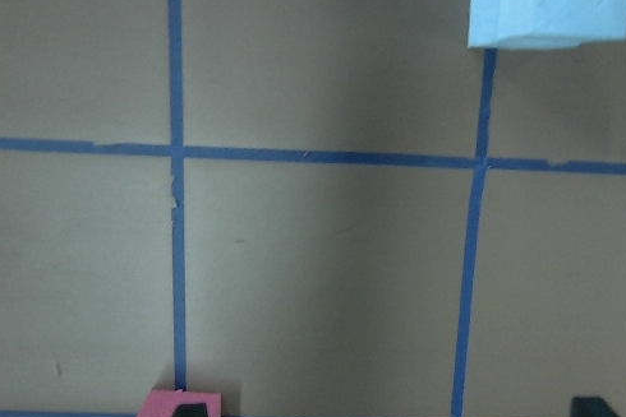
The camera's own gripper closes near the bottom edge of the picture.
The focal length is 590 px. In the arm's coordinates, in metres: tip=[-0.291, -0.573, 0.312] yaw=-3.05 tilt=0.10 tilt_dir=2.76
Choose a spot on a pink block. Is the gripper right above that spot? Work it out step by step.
Pink block: at (161, 403)
Where the gripper would land: (322, 210)
Gap right in the picture ≈ -0.137 m
Gap up in the picture ≈ -0.156 m
Picture right, in the arm's axes = (cos(yaw), sin(yaw)) = (cos(-3.05), sin(-3.05)) = (-0.996, -0.091)
Picture up, in the arm's axes = (-sin(yaw), cos(yaw)) = (0.091, -0.996)
Move = gap right · picture right + gap up · picture up = -0.137 · (-0.996, -0.091) + (-0.156) · (0.091, -0.996) = (0.122, 0.168) m
Goal = tip + move = (-0.291, -0.573) + (0.122, 0.168) = (-0.169, -0.405) m
Length of the move = √(0.122² + 0.168²) = 0.208 m
Lined up (within 0.02 m)? 0.208 ≥ 0.02, so no
